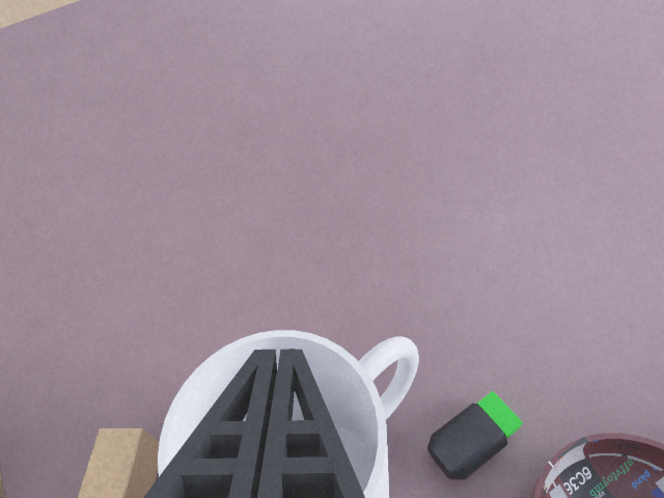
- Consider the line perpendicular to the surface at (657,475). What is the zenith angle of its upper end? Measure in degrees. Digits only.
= 41
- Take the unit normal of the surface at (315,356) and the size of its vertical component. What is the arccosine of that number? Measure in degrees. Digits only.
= 90
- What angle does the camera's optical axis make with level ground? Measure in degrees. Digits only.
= 52
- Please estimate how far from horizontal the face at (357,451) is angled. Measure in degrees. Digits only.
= 0
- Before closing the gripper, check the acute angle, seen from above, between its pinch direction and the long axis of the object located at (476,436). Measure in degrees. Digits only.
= 33
